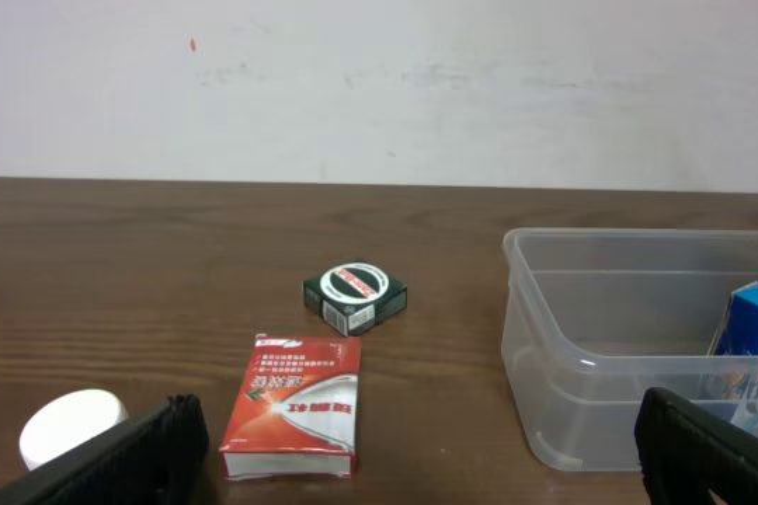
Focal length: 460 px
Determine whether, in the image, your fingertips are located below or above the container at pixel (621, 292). below
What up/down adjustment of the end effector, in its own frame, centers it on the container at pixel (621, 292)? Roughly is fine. 10 cm down
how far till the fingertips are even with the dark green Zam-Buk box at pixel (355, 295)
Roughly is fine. 24 cm
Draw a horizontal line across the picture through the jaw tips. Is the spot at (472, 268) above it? yes
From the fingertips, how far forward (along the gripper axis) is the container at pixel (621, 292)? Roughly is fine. 22 cm
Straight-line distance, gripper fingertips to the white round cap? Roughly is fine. 14 cm
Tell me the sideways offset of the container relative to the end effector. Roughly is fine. 16 cm to the right
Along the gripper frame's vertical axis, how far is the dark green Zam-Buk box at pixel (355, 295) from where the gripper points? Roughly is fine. 12 cm down
